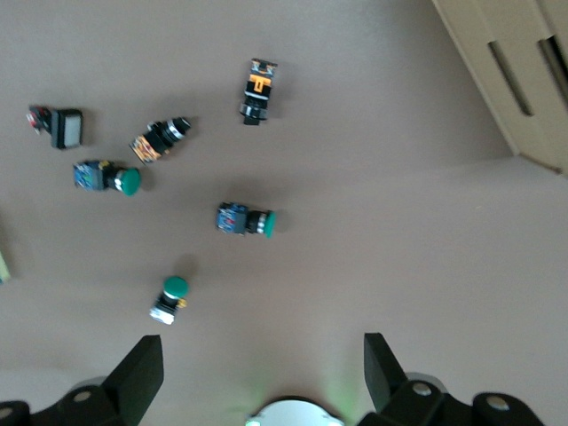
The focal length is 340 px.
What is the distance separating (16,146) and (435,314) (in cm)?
68.1

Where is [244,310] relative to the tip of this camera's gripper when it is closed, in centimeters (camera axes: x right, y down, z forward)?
(-5.9, 10.1, 41.4)

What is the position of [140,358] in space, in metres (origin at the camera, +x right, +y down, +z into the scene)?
(-0.054, 0.054, 0.127)

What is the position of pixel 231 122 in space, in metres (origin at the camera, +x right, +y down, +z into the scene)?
(-0.072, -0.120, 0.449)

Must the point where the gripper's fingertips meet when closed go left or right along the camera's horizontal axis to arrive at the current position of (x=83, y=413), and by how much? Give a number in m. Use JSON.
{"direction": "left", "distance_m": 0.046}

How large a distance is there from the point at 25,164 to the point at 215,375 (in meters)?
0.47

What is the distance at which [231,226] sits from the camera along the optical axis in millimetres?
479

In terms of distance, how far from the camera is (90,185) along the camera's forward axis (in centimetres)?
46.4

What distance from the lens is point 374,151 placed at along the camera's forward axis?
0.46 metres

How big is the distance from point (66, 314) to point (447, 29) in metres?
0.73

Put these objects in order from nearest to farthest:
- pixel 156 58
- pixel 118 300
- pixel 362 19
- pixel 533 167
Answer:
pixel 362 19 < pixel 156 58 < pixel 533 167 < pixel 118 300

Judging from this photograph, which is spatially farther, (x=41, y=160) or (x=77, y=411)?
(x=41, y=160)

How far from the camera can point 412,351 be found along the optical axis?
60.0cm

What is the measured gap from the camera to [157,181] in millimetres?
488

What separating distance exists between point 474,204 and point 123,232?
0.52 metres

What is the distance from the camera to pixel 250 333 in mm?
599

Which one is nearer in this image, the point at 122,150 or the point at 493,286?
the point at 122,150

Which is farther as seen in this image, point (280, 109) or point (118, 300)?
point (118, 300)

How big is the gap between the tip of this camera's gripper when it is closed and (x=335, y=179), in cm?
33.9

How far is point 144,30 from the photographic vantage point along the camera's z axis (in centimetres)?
40.7

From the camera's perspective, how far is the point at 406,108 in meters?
0.43

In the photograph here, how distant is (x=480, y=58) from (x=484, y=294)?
1.185 feet

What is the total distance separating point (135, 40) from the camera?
412mm

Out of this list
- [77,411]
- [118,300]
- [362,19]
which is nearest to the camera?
[77,411]

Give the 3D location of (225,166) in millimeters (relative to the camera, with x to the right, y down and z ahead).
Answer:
(-83, -66, 474)

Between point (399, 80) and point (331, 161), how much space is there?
0.428 ft

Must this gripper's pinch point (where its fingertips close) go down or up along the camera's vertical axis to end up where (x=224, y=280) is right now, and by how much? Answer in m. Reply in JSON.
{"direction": "down", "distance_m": 0.048}
